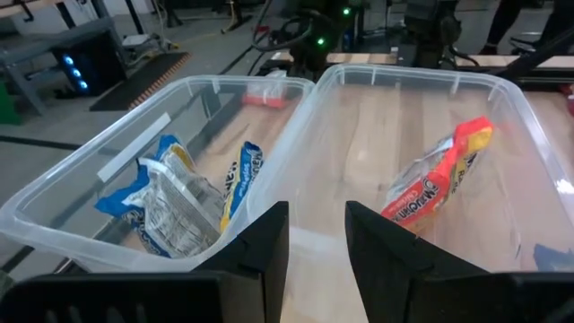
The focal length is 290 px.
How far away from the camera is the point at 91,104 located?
9.251 feet

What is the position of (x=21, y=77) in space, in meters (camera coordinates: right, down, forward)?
(-2.485, -0.797, 2.662)

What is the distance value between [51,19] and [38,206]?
4.41m

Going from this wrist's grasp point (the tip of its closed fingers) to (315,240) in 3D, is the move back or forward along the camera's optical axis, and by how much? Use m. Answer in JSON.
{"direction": "forward", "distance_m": 0.063}

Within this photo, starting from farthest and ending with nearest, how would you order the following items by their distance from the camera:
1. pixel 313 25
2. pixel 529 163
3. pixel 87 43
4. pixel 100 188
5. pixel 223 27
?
pixel 223 27, pixel 87 43, pixel 313 25, pixel 100 188, pixel 529 163

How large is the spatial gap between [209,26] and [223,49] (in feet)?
4.06

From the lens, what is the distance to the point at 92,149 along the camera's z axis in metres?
0.27

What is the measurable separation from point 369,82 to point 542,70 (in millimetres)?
504

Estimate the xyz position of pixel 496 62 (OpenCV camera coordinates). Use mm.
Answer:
(471, -230, 652)

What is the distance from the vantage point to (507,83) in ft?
0.95

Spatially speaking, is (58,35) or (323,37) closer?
(323,37)

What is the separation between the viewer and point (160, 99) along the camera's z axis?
0.36 metres

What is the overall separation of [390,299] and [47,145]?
118.92 inches

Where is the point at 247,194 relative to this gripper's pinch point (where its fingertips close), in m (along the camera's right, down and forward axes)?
(-0.039, 0.002, 0.092)

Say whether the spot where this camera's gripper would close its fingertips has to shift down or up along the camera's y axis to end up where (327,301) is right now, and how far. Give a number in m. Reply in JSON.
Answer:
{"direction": "down", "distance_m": 0.117}

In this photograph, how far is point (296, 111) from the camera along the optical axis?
287 mm

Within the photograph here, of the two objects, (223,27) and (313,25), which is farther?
(223,27)

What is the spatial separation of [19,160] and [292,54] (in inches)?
105.76

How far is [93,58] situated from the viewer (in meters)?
2.94

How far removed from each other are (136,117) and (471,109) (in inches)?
14.94

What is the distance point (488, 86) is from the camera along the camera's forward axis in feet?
0.98

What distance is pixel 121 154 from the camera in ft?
0.94

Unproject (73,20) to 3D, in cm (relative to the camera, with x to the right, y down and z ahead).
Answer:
(-260.2, -172.2, 344.2)

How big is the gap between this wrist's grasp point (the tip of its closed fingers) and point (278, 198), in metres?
0.10

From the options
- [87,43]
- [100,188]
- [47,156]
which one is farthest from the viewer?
[87,43]

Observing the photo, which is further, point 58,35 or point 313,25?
point 58,35

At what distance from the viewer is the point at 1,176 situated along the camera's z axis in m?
2.04
